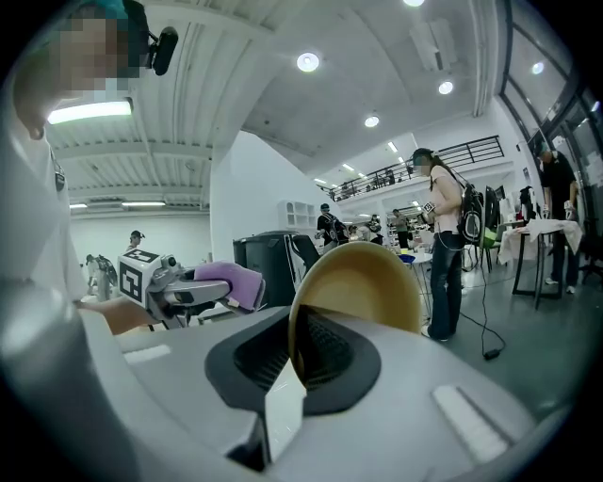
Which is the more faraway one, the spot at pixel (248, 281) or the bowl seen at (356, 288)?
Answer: The spot at pixel (248, 281)
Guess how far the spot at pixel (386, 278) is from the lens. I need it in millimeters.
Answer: 128 mm
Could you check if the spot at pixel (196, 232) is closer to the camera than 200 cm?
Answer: No
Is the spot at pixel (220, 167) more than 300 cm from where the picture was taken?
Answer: No
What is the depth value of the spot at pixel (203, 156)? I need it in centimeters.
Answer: 183.4 cm
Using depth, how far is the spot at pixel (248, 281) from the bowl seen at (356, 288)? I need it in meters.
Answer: 0.156 m
